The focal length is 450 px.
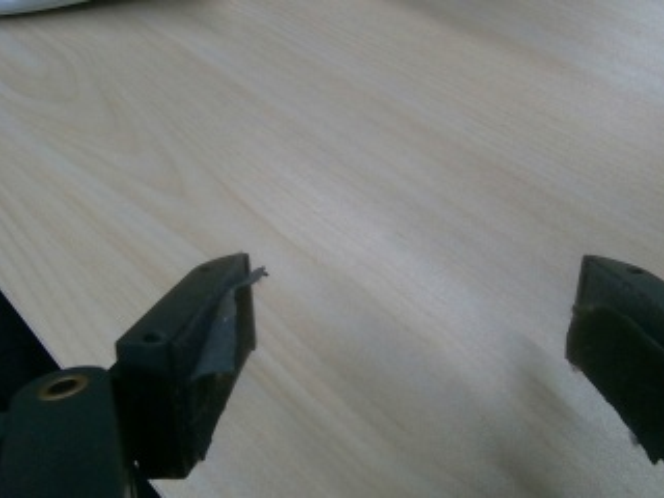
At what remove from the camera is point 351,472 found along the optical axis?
0.111 m

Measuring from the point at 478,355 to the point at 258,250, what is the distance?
73 mm

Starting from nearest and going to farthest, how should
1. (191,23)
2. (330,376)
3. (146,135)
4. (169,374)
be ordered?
(169,374) < (330,376) < (146,135) < (191,23)

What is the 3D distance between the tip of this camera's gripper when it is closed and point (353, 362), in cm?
2.8

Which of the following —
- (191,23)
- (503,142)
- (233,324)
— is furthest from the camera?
(191,23)

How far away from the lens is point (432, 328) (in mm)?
123

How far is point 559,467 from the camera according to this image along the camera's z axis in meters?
0.103

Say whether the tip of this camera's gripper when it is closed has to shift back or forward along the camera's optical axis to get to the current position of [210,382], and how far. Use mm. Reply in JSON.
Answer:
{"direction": "back", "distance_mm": 34}

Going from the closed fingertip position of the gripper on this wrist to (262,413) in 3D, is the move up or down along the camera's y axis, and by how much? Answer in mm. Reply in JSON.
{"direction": "down", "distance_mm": 35}

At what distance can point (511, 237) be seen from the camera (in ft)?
0.431

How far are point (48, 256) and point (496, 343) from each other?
0.146 m

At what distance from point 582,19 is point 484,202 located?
9.6 cm

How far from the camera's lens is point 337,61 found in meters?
0.176

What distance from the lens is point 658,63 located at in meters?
0.153

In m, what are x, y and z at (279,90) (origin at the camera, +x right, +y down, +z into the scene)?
(-0.020, -0.061, 0.174)

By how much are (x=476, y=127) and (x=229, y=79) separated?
0.098 m

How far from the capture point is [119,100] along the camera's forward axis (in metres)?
0.186

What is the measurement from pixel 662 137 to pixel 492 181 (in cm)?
5.9

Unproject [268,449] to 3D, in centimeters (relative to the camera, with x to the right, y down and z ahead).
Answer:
(-1.6, 5.1, 11.7)

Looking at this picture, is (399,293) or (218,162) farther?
(218,162)

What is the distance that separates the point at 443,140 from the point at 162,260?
100mm

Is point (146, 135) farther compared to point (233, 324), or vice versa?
point (146, 135)

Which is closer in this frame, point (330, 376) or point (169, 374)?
point (169, 374)

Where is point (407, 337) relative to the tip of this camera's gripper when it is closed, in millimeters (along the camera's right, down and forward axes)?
(3, 16, 12)

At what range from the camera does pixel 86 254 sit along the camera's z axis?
0.155 metres

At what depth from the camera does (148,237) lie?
0.154m

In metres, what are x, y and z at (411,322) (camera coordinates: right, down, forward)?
(0.023, 0.021, 0.125)
